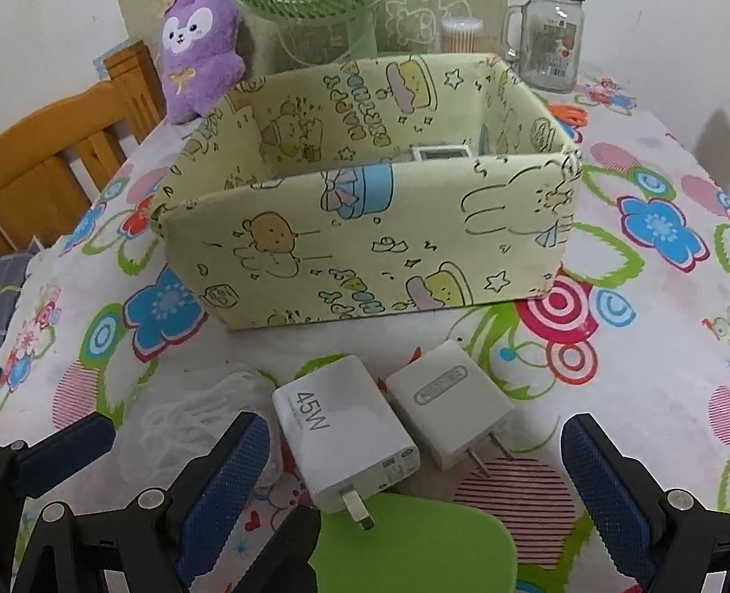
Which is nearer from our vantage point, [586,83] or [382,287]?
[382,287]

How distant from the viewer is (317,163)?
294 mm

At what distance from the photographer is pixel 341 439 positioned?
146 millimetres

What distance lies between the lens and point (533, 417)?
6.59 inches

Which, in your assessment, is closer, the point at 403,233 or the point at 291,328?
the point at 403,233

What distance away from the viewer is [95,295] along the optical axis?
28.1 centimetres

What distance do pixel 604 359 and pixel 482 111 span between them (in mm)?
193

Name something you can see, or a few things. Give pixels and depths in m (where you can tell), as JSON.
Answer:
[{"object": "glass jar mug", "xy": [550, 36]}, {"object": "smaller white charger", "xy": [449, 403], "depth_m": 0.155}, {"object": "purple plush", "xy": [197, 49], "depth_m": 0.406}, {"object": "yellow cartoon-print storage box", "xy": [367, 245], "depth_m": 0.167}, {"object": "wooden chair", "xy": [39, 169]}, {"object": "cotton-swab tub", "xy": [460, 33], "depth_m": 0.403}]

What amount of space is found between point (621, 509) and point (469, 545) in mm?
89

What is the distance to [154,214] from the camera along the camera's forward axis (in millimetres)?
150

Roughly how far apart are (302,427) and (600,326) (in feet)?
0.548

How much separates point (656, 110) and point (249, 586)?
0.811 meters

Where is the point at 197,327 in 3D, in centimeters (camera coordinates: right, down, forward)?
(-11.0, 1.9, 23.7)

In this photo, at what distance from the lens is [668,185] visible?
0.855ft

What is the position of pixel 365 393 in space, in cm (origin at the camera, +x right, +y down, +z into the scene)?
(0.0, 4.1, 16.1)

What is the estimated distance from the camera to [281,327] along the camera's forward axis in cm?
22.6

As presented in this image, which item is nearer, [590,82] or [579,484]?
[579,484]

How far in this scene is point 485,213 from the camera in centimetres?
15.4
